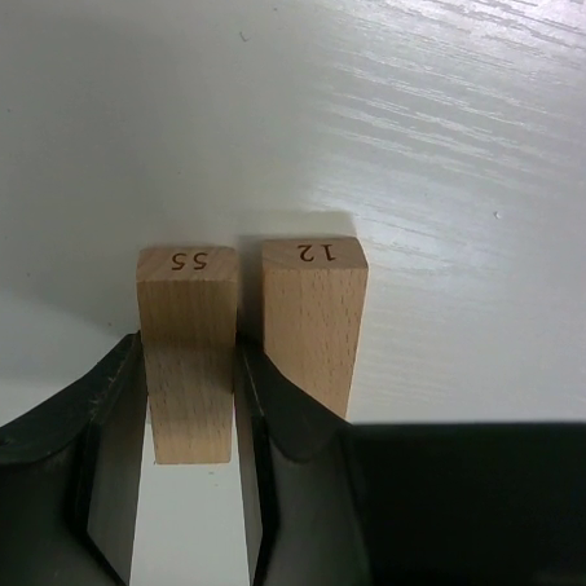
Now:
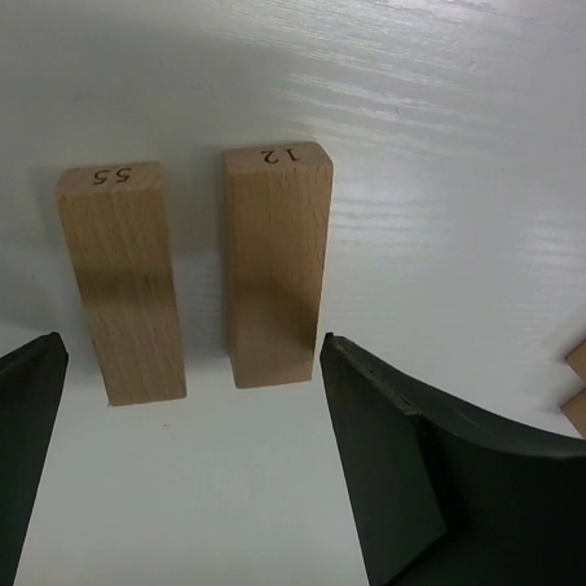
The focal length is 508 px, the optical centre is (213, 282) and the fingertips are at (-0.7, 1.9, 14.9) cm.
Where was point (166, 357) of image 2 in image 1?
[216, 426]
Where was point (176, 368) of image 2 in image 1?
[224, 436]
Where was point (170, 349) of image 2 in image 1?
[221, 420]
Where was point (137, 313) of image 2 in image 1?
[196, 386]
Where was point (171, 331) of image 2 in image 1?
[225, 404]
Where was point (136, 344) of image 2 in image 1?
[190, 413]
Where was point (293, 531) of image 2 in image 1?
out of view
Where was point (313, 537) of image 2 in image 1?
out of view
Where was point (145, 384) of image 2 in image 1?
[192, 448]
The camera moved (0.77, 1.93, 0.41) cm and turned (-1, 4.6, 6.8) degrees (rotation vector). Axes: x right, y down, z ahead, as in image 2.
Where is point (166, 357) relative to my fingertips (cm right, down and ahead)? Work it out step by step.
Same point in image 1: (216, 426)
Lens distortion: small
Without the rotation = (216, 426) rotated by (1, -4.6, -6.8) degrees = (192, 418)
Shift in y = 418 - 357 = 61 px
Pixels from centre = 418 - 282 = 136 px
Depth = (focal length × move down - pixels from centre × move ahead) / shift = (508 × 1.93 - 136 × 0.41) / 61 = (980.44 - 55.76) / 61 = 924.68 / 61 = 15.2 cm
Right of the camera = (x - centre x) × depth / focal length = (166 - 213) × 15.2 / 508 = -1.4 cm
Down from the camera = (y - centre y) × depth / focal length = (357 - 282) × 15.2 / 508 = 2.2 cm
From the fingertips = (right, down, depth) - fingertips = (-1.4, 2.2, 15.2) - (-0.7, 1.9, 14.9) = (-0.7, 0.3, 0.3) cm
If I closed now, would that point be between the fingertips? yes
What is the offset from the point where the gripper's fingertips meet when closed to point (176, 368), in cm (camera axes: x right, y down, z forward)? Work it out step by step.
Same point in image 1: (224, 436)
Lens distortion: small
Without the rotation = (224, 436) rotated by (1, -4.6, -6.8) degrees = (201, 426)
Shift in y = 426 - 368 = 58 px
Pixels from centre = 426 - 282 = 144 px
Depth = (focal length × move down - pixels from centre × move ahead) / shift = (508 × 1.93 - 144 × 0.41) / 58 = (980.44 - 59.04) / 58 = 921.4 / 58 = 15.9 cm
Right of the camera = (x - centre x) × depth / focal length = (176 - 213) × 15.9 / 508 = -1.2 cm
Down from the camera = (y - centre y) × depth / focal length = (368 - 282) × 15.9 / 508 = 2.7 cm
From the fingertips = (right, down, depth) - fingertips = (-1.2, 2.7, 15.9) - (-0.7, 1.9, 14.9) = (-0.5, 0.8, 1.0) cm
If I closed now, would that point be between the fingertips? maybe
